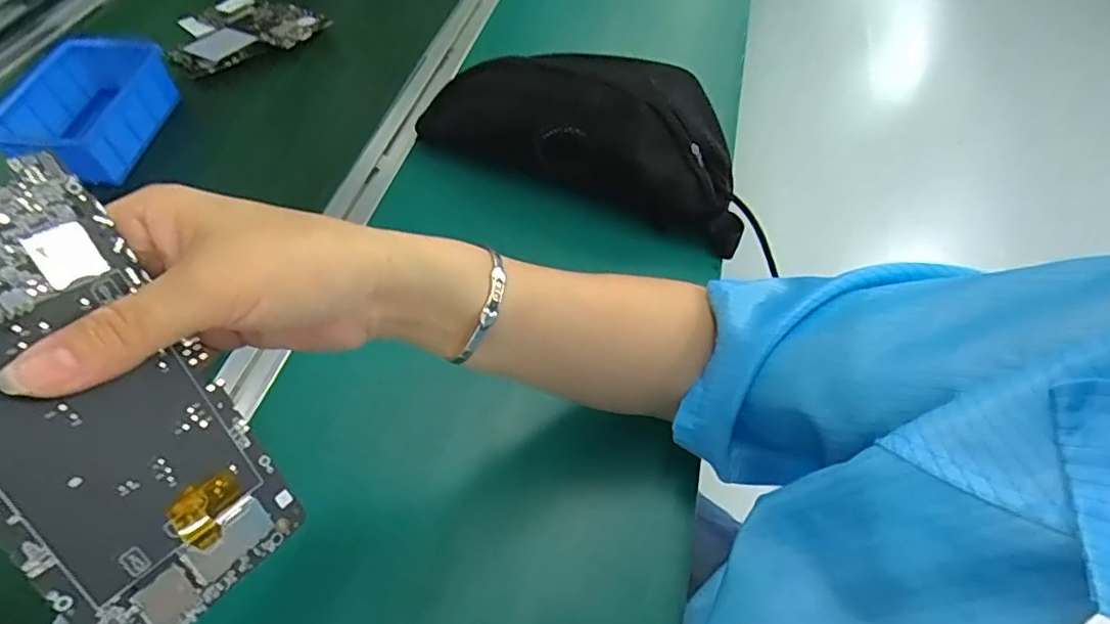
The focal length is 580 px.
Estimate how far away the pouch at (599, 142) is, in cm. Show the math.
Endpoints: (420, 115), (741, 238)
True span ≈ 30.7 cm
Apparent span = √((741 − 420)² + (238 − 115)²) = 344 px
Distance from the camera = focal length × true span / apparent span = 580 × 30.7 / 344 = 51.8 cm
